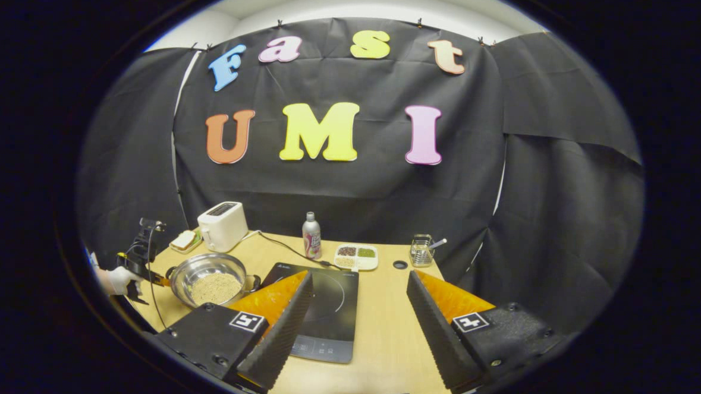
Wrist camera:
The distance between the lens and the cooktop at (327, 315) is 36 cm.
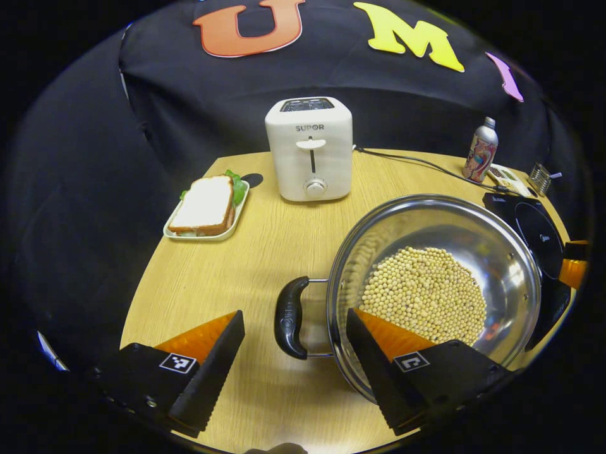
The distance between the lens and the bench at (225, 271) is 24 cm.
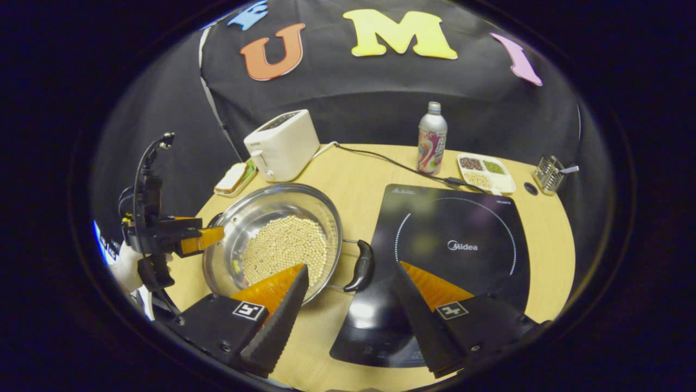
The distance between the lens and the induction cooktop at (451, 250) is 21 cm.
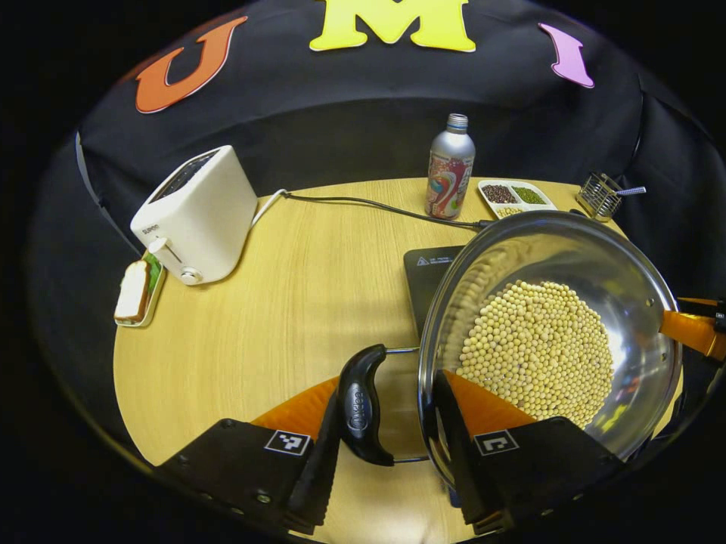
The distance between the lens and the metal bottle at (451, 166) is 23 cm.
